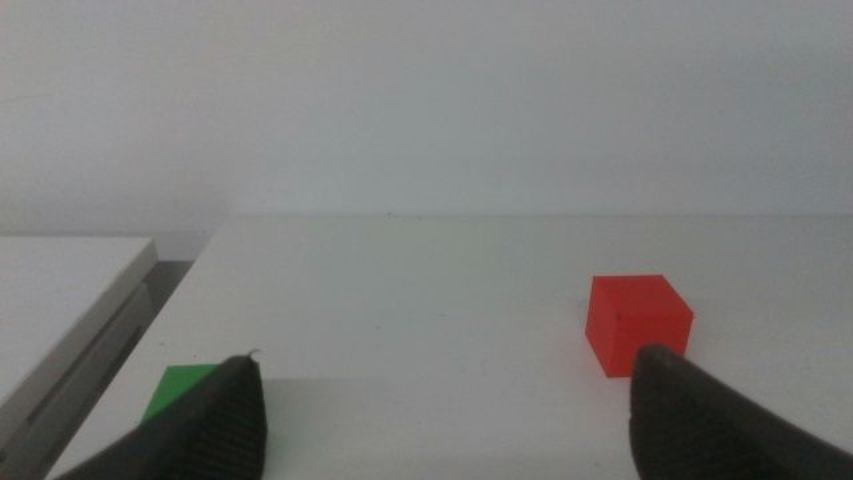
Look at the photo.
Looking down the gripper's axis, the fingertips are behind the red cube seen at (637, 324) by 0.254 m.
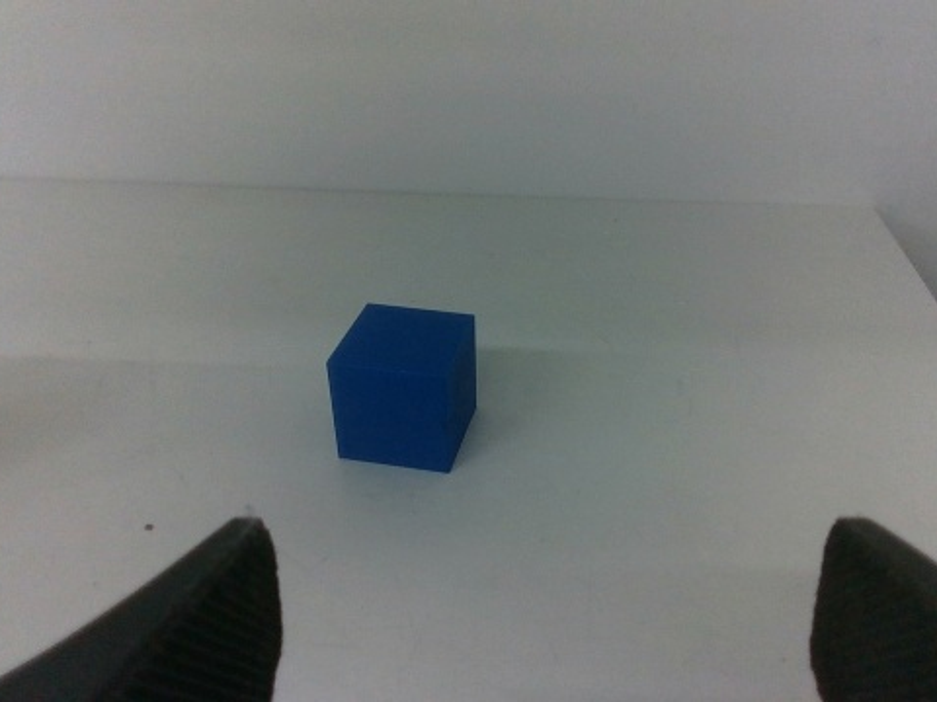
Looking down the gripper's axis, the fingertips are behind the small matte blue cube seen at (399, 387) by 0.229 m.
